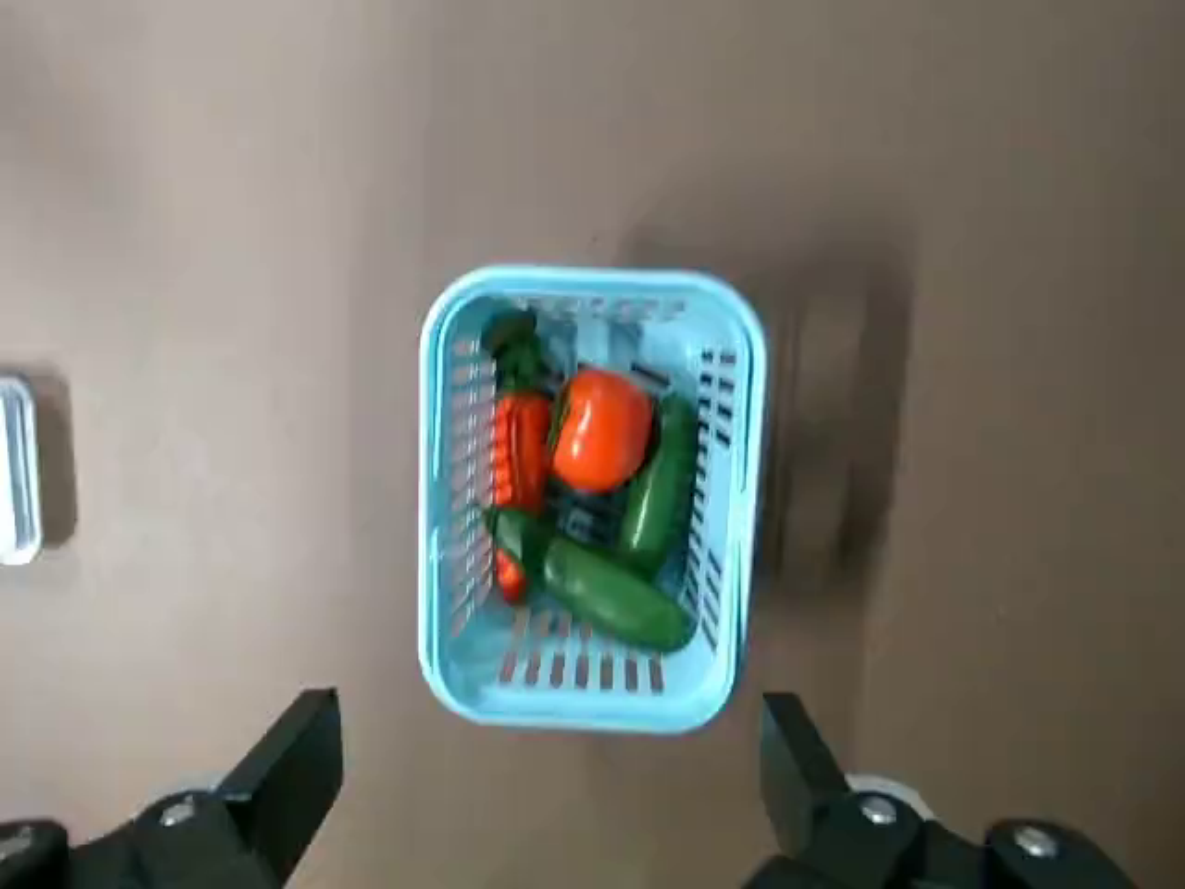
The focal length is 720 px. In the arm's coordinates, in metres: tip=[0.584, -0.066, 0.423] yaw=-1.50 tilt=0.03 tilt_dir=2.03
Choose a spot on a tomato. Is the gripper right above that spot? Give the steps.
Tomato: at (602, 436)
Spot straight below the gripper: (597, 463)
Gap right in the picture: about 0.003 m
Gap up in the picture: about 0.020 m
Picture right, in the arm's axes = (cos(yaw), sin(yaw)) = (cos(-1.50), sin(-1.50)) = (0.071, -0.997)
Picture up, in the arm's axes = (-sin(yaw), cos(yaw)) = (0.997, 0.071)
Move = gap right * picture right + gap up * picture up = 0.003 * (0.071, -0.997) + 0.020 * (0.997, 0.071) = (0.020, -0.002) m
Target = tip + move = (0.584, -0.066) + (0.020, -0.002) = (0.604, -0.068) m
Distance to move = sqrt(0.020^2 + (-0.002)^2) = 0.02010 m
Lined up (within 0.02 m)? 0.02010 >= 0.02, so no
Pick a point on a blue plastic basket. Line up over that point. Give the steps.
Blue plastic basket: at (504, 665)
Spot straight below the gripper: (597, 463)
Gap right in the picture: about -0.064 m
Gap up in the picture: about -0.133 m
Picture right, in the arm's axes = (cos(yaw), sin(yaw)) = (cos(-1.50), sin(-1.50)) = (0.071, -0.997)
Picture up, in the arm's axes = (-sin(yaw), cos(yaw)) = (0.997, 0.071)
Move = gap right * picture right + gap up * picture up = -0.064 * (0.071, -0.997) + (-0.133) * (0.997, 0.071) = (-0.137, 0.054) m
Target = tip + move = (0.584, -0.066) + (-0.137, 0.054) = (0.447, -0.012) m
Distance to move = sqrt((-0.137)^2 + 0.054^2) = 0.147 m
Lined up before moving (within 0.02 m)? 0.147 >= 0.02, so no
